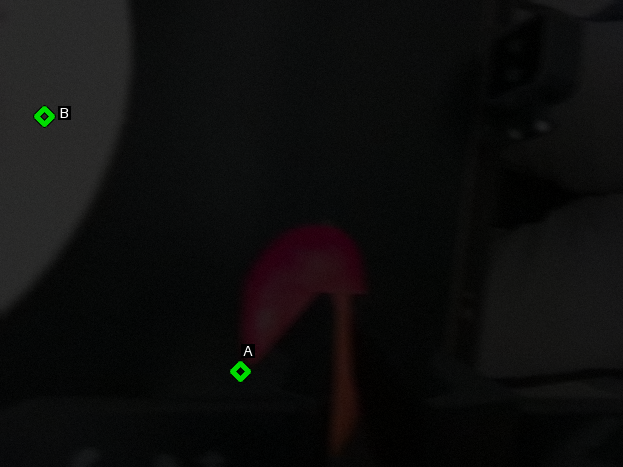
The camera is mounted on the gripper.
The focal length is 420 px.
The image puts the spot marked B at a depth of 205 mm.
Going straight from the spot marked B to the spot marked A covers 165 mm.
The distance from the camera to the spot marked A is 228 mm.
